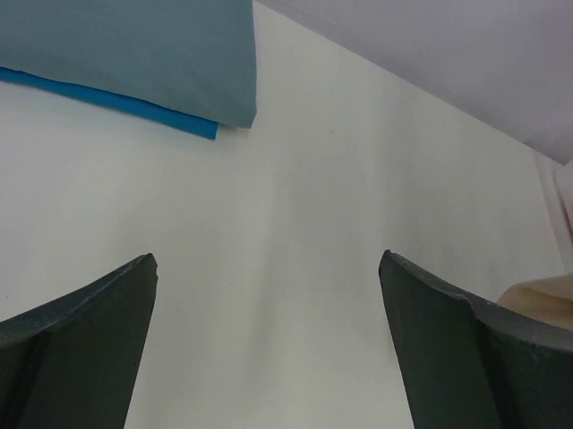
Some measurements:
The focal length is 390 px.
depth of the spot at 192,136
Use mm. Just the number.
403

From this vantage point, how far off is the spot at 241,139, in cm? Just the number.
43.2

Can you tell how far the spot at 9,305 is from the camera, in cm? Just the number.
27.2

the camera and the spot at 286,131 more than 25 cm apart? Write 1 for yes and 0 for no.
1

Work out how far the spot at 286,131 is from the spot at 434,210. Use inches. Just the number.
9.3

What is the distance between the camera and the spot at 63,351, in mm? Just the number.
79

